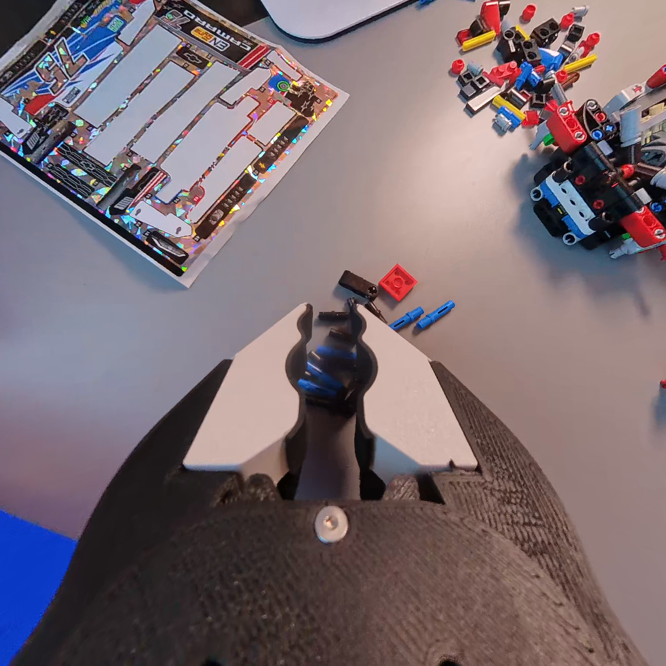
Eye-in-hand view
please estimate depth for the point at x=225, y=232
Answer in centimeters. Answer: 16.8 centimeters
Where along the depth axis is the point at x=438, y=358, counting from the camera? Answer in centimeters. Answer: 15.8 centimeters
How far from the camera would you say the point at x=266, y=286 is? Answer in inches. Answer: 6.5 inches
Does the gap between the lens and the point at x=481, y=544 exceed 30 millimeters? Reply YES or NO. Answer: YES
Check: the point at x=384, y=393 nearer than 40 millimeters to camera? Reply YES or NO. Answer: NO
